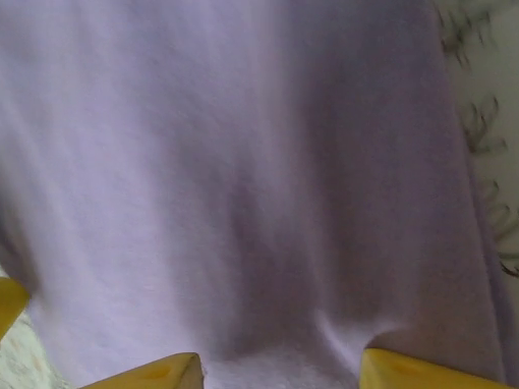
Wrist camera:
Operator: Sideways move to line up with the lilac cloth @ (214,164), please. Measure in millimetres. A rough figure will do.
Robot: 20 to the left
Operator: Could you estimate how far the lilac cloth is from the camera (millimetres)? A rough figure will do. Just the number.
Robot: 122
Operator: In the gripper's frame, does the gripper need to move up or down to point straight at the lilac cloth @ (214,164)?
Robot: up
